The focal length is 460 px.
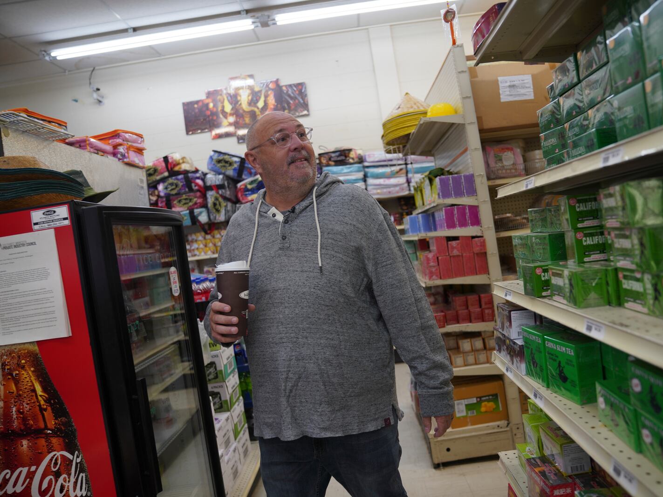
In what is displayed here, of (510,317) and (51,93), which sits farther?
(51,93)

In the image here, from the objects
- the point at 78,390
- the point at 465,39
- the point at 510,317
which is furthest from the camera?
the point at 465,39

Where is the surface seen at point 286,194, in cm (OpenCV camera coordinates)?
(-18, -22, 187)

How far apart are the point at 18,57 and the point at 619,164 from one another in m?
7.22

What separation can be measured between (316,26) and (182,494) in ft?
19.5

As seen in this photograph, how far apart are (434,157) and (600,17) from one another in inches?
124

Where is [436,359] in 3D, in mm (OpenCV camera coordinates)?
(388, 408, 1684)

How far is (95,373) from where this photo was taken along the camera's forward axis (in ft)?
5.34

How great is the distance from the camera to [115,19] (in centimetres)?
549

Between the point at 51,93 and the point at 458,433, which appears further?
the point at 51,93

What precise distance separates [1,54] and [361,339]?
22.1 ft

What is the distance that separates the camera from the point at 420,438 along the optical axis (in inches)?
150

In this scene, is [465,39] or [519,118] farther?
[465,39]

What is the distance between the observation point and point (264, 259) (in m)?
1.77

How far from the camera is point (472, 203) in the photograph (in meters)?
3.15

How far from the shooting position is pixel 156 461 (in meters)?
1.76

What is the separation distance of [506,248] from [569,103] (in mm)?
2411

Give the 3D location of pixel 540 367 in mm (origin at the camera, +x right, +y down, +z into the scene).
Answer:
(804, 458, 1748)

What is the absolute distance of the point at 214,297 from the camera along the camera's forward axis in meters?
2.02

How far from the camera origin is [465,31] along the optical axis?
650 centimetres

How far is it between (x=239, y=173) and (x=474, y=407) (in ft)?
13.2

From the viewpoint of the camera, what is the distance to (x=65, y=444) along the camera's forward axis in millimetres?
1654

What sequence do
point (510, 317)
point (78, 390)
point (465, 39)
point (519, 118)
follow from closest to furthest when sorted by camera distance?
point (78, 390), point (510, 317), point (519, 118), point (465, 39)
